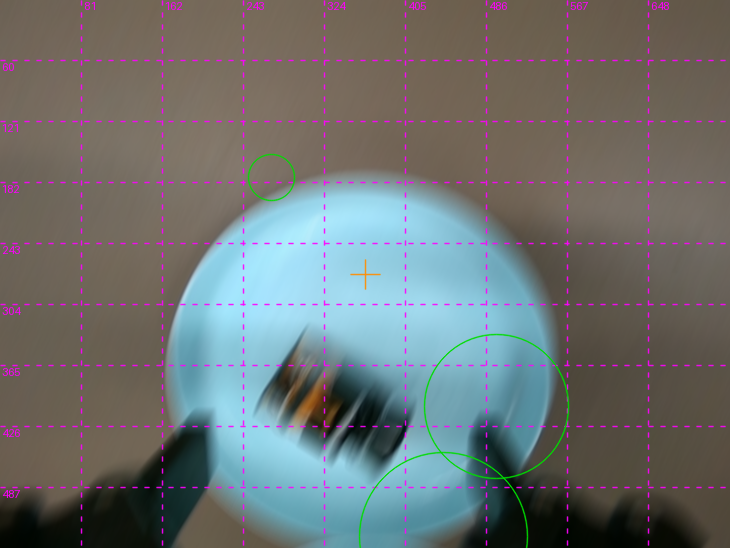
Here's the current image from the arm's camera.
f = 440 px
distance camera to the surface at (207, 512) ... 24.8 cm.
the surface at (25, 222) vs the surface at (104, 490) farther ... The surface at (25, 222).
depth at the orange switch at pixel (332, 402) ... 20.0 cm.
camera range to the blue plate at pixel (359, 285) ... 22.2 cm.
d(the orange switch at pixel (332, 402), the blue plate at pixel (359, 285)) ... 5.8 cm.
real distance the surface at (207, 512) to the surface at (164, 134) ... 20.6 cm.
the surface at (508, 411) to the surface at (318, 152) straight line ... 16.1 cm.
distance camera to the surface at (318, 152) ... 21.7 cm.
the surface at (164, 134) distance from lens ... 21.7 cm.
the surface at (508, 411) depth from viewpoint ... 22.5 cm.
